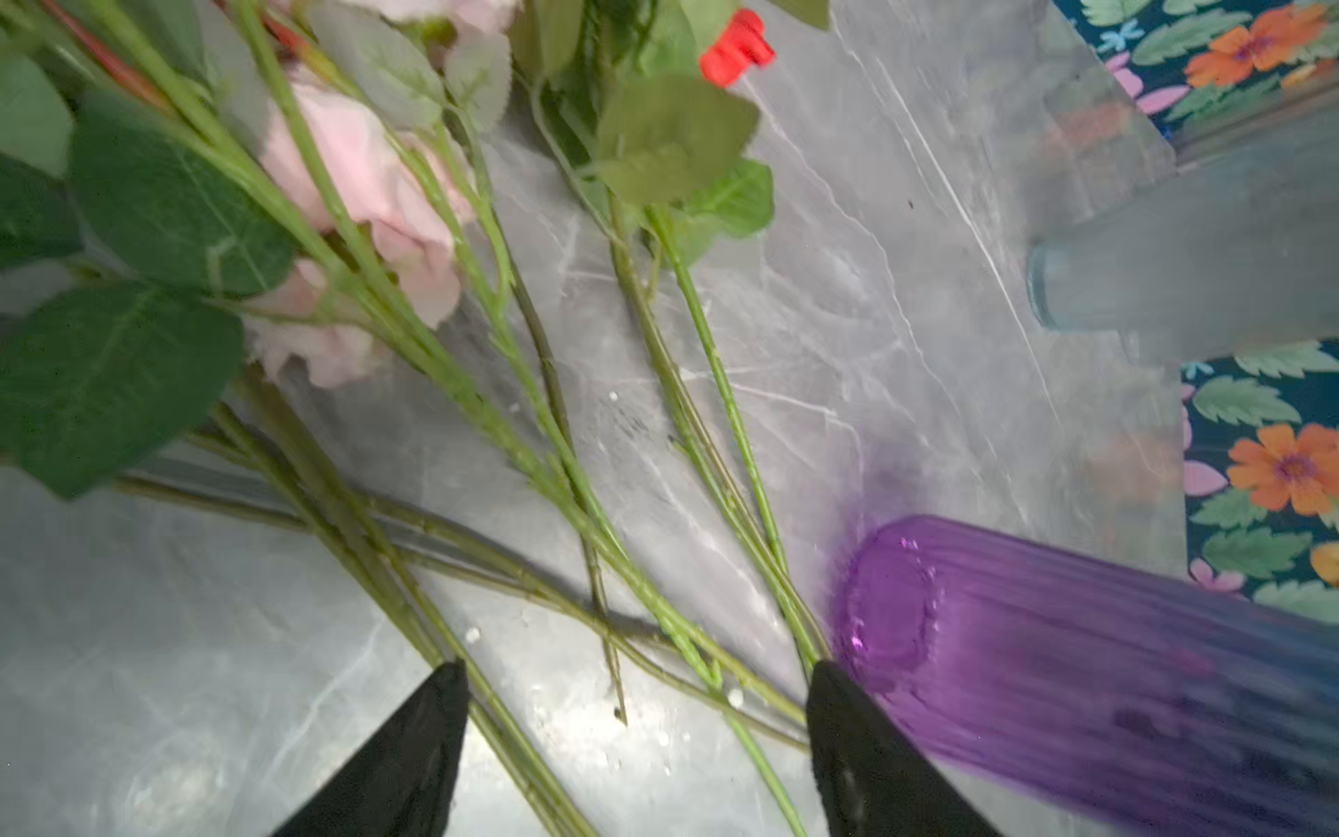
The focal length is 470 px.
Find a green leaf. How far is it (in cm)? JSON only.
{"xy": [169, 213], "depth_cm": 9.1}
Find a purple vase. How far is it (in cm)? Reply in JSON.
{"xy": [1141, 695], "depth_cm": 17.5}
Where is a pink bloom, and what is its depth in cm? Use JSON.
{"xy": [374, 181], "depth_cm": 11.4}
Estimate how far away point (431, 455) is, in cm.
15.2
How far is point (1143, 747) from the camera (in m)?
0.171
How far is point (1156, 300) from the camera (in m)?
0.306
